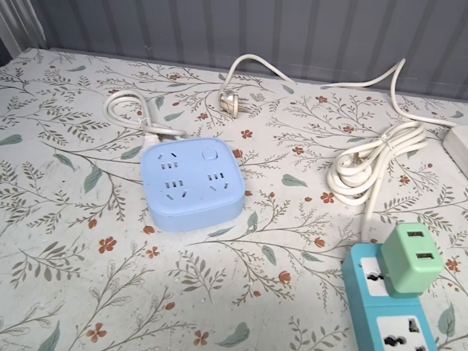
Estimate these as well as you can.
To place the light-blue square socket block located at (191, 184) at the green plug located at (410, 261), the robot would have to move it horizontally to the right in the image.
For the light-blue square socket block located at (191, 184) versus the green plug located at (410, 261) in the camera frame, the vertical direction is up.
